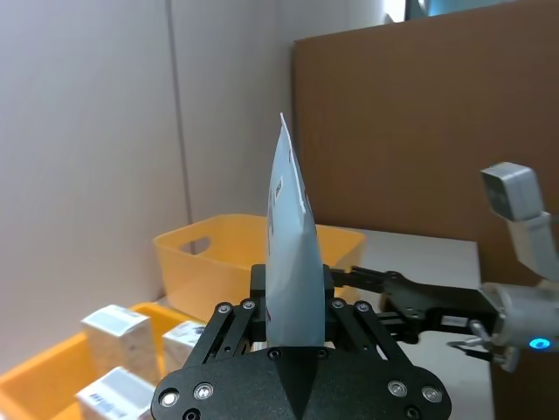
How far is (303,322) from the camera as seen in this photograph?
0.14 meters

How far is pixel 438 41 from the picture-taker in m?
0.73

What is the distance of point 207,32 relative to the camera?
0.66m

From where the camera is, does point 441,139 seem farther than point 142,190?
Yes

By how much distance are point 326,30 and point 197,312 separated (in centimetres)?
104.7

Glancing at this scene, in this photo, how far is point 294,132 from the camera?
3.299 ft

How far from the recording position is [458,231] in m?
0.81

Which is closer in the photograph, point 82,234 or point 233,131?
point 82,234

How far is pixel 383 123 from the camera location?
849mm

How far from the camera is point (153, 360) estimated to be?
360 millimetres

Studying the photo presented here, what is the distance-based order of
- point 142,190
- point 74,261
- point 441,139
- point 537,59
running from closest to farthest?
point 74,261 → point 142,190 → point 537,59 → point 441,139

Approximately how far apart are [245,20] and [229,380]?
0.80m

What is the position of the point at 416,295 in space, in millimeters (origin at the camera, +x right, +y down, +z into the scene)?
(127, 77, 315)

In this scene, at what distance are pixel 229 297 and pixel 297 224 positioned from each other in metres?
0.36

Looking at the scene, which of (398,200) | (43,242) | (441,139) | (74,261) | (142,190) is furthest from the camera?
(398,200)

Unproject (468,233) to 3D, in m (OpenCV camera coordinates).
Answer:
(0.444, 0.050, 0.798)

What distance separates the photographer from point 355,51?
0.84 metres

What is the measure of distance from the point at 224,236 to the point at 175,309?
17.7cm

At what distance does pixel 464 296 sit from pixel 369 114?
24.95 inches

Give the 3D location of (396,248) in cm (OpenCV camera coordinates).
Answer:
(27.3, 8.4, 79.6)

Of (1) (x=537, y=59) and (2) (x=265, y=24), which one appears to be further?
(2) (x=265, y=24)

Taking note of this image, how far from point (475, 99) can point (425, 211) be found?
27.1 cm

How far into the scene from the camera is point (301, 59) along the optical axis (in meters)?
0.93
